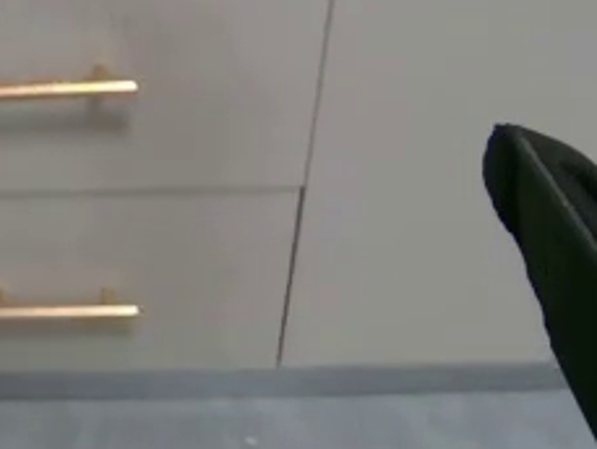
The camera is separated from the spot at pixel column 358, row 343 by 34.8 inches.
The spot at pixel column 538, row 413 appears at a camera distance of 36.7 inches.
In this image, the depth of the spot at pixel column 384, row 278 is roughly 32.1 inches.
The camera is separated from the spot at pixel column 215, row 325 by 32.4 inches.
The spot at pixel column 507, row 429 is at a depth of 36.0 inches.
